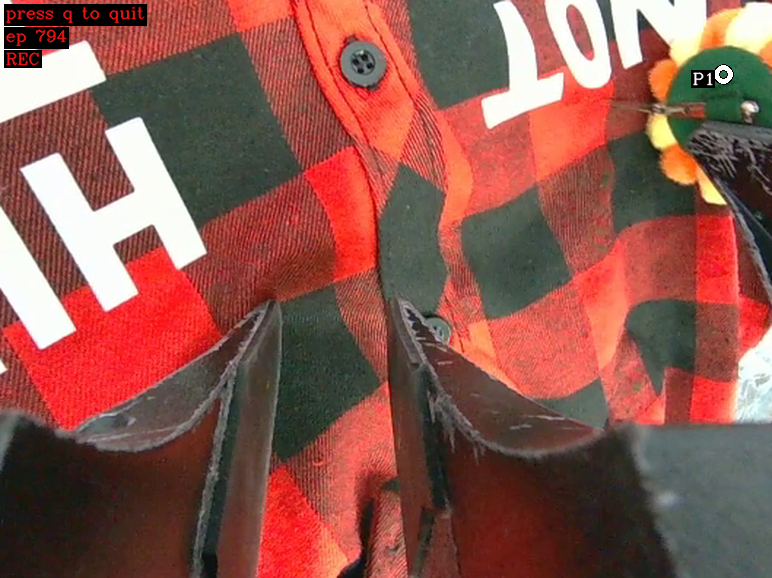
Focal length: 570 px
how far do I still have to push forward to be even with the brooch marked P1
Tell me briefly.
Approx. 7.8 centimeters.
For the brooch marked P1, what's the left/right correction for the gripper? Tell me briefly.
12.6 centimeters to the right, more or less.
